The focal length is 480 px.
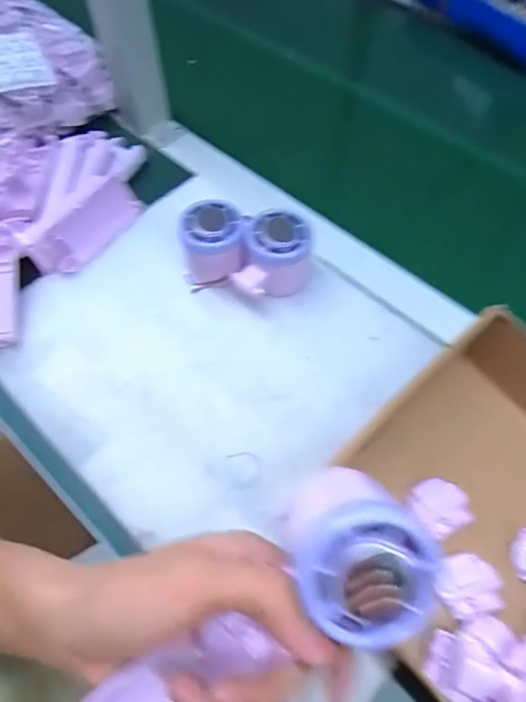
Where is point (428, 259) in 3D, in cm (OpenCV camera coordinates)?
(38.4, -21.2, 112.5)

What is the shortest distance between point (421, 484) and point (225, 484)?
0.14m

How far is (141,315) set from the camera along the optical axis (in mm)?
421

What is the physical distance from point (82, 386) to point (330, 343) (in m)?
0.20

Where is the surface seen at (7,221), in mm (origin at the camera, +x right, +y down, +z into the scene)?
(-229, -116, 433)

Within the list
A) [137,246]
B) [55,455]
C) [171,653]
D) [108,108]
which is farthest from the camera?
[108,108]

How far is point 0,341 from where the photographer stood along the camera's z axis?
0.40m

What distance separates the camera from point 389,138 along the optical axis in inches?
34.35

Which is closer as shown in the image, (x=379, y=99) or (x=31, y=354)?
(x=31, y=354)

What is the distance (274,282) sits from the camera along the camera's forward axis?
0.41 meters

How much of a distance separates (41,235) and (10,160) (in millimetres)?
111

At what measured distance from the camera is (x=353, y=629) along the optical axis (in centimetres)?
18.6

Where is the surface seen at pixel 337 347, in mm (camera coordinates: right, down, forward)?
(63, -3, 406)

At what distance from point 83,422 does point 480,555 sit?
298 millimetres

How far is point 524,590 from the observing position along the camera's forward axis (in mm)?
312

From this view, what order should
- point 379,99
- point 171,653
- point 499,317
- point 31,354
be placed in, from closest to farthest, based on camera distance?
1. point 171,653
2. point 499,317
3. point 31,354
4. point 379,99

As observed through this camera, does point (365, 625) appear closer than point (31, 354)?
Yes

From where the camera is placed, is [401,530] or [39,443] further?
[39,443]

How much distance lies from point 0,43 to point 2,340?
29.5 cm

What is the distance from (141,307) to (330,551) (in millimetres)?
297

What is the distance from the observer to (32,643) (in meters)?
0.22

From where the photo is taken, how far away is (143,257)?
1.460 feet

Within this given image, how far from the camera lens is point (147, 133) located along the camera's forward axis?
0.54 m
